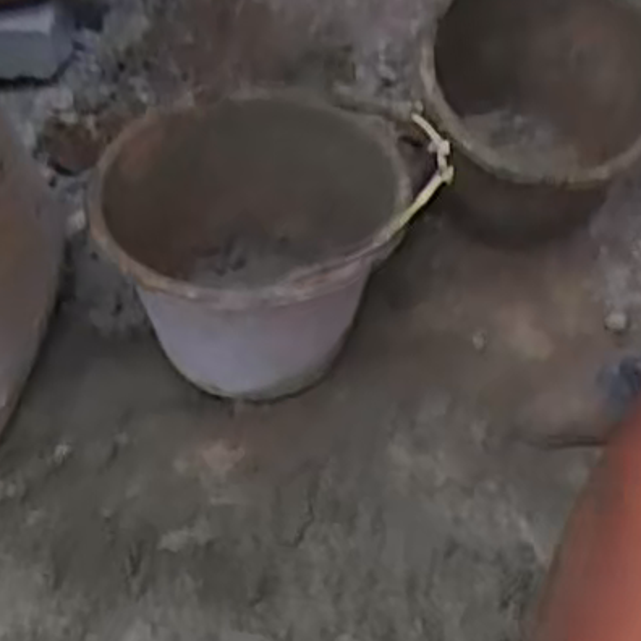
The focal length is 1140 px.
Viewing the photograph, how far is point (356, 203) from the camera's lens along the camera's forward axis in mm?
1122

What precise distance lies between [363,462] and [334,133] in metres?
0.31

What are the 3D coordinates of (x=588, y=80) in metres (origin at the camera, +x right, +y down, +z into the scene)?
(0.288, -0.258, 1.227)

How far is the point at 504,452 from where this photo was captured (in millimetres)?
1054

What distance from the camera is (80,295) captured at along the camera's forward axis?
1.20m

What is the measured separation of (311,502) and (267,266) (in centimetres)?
25.0

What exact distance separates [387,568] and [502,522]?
0.376 ft

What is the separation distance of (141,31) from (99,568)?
775 mm

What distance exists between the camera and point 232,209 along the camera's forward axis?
1123 millimetres

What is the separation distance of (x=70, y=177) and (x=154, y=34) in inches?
10.24

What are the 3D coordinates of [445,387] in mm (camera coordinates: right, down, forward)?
(121, 65, 1095)

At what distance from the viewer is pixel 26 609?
0.97m

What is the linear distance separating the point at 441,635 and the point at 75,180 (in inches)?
25.35

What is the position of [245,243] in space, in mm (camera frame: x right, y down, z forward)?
(-76, -78, 1152)

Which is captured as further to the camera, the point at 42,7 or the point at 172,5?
the point at 172,5

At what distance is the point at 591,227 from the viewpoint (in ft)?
3.96

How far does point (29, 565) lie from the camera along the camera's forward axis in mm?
982

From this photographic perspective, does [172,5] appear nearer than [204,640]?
No

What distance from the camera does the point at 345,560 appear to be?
3.413 feet

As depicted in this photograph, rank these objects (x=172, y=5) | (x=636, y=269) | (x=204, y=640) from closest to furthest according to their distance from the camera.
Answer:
1. (x=204, y=640)
2. (x=636, y=269)
3. (x=172, y=5)

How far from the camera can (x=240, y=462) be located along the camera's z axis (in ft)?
3.53

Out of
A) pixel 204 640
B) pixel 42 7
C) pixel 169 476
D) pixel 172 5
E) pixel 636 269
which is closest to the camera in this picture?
pixel 204 640

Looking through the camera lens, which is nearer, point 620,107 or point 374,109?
point 374,109
